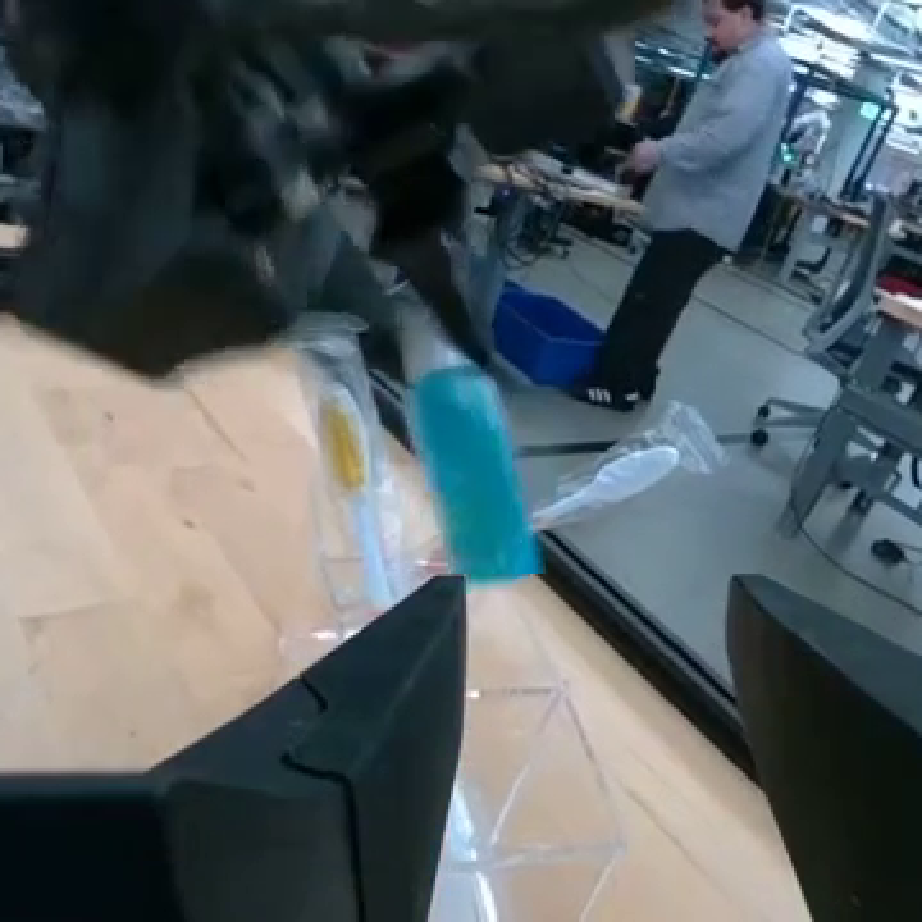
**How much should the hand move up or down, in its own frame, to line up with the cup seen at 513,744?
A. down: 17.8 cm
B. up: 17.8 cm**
A. down: 17.8 cm

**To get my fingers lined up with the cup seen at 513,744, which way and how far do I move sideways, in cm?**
left: 1.2 cm

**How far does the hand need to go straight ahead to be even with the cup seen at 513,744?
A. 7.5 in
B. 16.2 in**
A. 7.5 in

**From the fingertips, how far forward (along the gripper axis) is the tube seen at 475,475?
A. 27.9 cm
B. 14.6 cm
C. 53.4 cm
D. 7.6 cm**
B. 14.6 cm

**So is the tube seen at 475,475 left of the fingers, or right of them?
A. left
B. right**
A. left

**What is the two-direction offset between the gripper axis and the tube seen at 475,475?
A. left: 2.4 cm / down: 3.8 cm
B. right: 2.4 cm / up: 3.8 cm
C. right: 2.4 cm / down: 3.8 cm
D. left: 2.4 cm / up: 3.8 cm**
A. left: 2.4 cm / down: 3.8 cm

